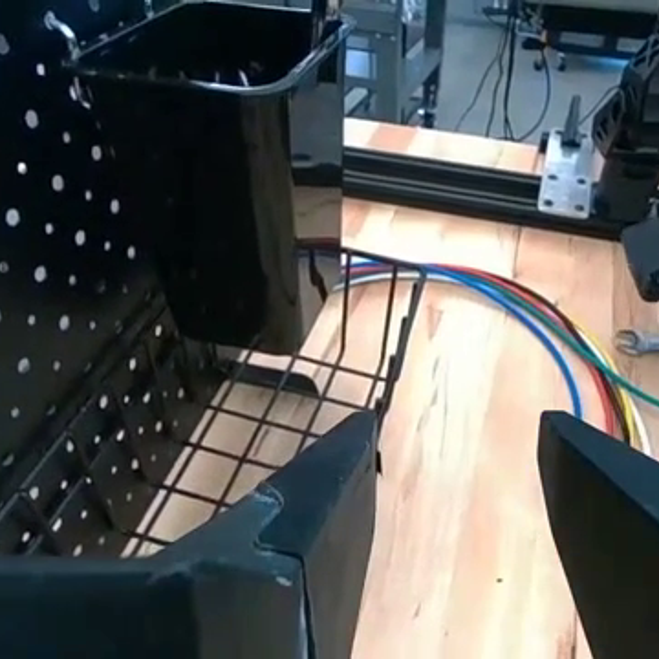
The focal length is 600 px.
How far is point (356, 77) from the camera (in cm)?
224.9
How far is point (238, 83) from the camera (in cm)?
28.4
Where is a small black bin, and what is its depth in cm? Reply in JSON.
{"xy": [231, 125], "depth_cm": 20.1}
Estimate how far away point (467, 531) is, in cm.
35.9
